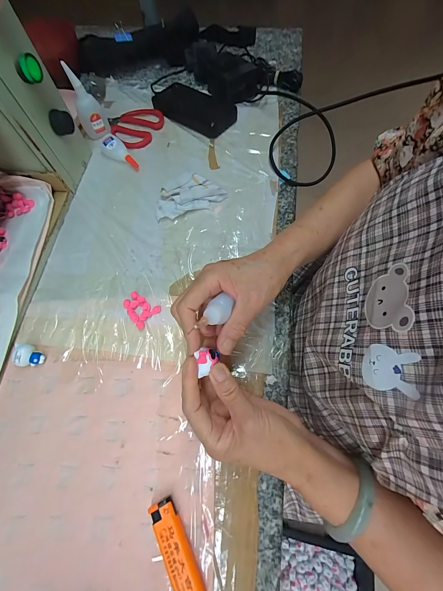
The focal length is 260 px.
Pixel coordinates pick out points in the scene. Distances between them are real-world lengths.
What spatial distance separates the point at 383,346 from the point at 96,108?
57.0 centimetres

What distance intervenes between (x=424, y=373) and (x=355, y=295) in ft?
0.265

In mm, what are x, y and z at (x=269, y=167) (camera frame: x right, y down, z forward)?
(80, -214, 427)

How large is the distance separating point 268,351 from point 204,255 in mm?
158

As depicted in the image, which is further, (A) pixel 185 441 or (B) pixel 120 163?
(B) pixel 120 163

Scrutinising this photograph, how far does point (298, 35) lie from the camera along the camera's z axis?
2.080ft

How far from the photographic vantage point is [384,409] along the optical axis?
0.181 meters

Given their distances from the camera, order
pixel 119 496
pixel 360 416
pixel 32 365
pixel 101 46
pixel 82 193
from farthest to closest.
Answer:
pixel 101 46, pixel 82 193, pixel 32 365, pixel 119 496, pixel 360 416

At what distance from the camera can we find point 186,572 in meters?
0.220

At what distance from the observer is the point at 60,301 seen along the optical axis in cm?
34.6

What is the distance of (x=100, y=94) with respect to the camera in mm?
552

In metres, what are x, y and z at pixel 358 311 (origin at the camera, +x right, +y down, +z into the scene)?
(0.115, 0.013, 0.217)

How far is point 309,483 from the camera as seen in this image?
213 mm

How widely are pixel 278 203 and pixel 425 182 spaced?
23.0 centimetres

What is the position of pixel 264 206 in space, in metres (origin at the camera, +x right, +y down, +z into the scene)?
(0.066, -0.137, 0.395)

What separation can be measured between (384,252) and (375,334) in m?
0.069

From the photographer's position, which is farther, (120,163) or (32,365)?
(120,163)

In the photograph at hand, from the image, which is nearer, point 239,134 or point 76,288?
point 76,288

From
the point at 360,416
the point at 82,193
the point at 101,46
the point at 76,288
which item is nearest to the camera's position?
the point at 360,416

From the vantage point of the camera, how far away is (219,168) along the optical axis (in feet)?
1.397

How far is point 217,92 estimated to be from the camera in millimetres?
496

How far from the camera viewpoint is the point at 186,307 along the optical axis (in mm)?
230

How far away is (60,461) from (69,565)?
87mm
